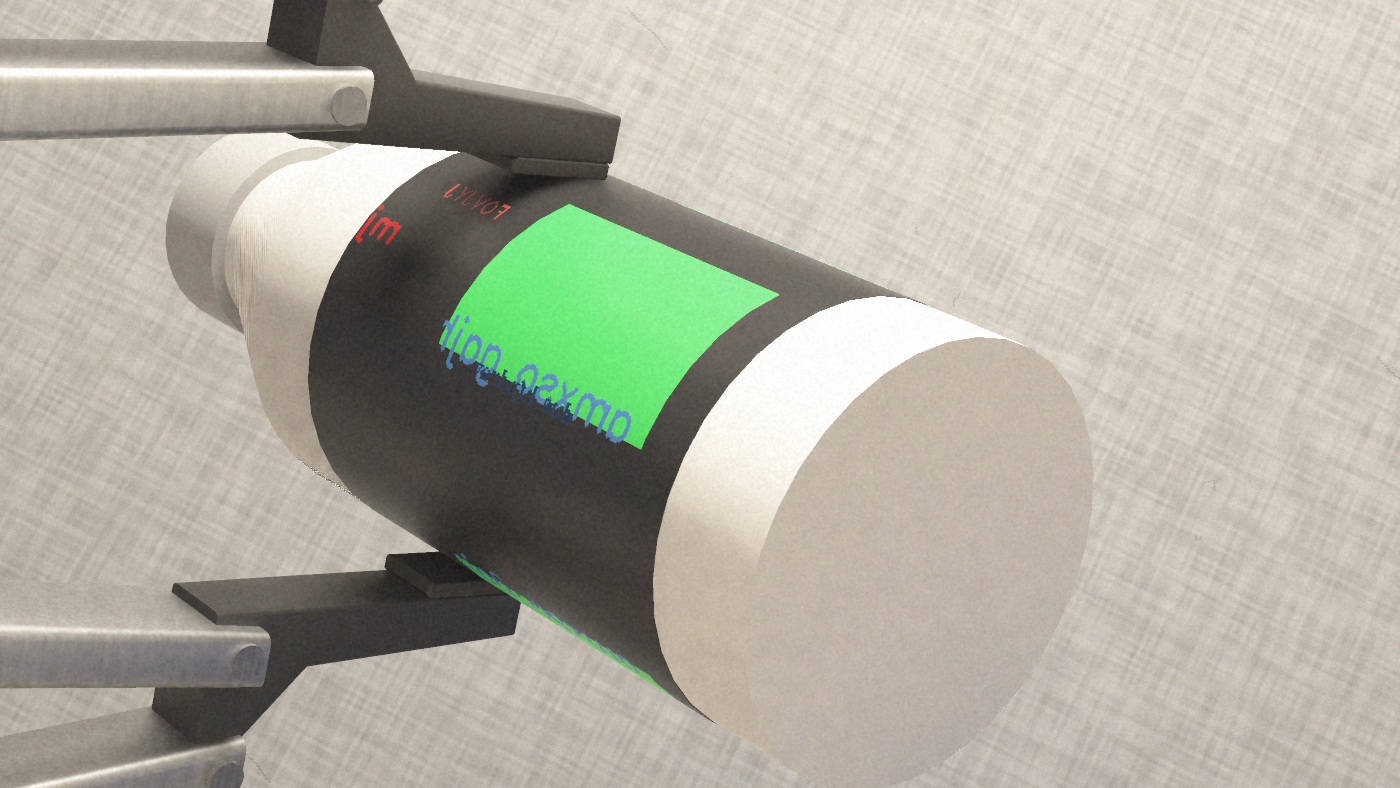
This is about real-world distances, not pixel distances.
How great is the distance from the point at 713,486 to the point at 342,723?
0.280 metres

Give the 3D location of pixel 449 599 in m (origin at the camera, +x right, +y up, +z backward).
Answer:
(-0.032, -0.026, -0.319)

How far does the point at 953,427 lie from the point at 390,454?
0.074 metres

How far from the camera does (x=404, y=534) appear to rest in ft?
1.761

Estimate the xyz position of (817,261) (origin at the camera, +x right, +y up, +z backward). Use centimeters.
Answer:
(1.4, 1.5, -29.1)

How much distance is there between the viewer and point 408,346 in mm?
301

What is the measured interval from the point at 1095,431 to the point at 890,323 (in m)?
0.281

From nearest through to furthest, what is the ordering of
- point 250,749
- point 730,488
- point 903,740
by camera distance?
point 730,488 < point 903,740 < point 250,749

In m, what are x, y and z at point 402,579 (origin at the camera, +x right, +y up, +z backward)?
(-0.038, -0.023, -0.321)

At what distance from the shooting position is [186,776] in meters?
0.298

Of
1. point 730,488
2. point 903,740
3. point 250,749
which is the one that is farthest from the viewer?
point 250,749

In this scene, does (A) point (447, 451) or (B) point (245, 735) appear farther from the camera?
(B) point (245, 735)

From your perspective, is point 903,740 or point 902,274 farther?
point 902,274

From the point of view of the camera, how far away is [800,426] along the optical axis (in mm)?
259

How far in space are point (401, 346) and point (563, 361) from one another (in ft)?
0.092

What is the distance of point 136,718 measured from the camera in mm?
305

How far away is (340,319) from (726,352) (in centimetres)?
6.2

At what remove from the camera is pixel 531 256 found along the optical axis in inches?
11.66

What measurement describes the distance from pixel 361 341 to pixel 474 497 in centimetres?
2.8

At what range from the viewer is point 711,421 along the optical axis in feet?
0.873

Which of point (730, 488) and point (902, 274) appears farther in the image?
point (902, 274)

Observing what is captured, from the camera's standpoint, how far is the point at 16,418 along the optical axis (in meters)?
0.543

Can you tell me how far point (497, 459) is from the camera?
288mm
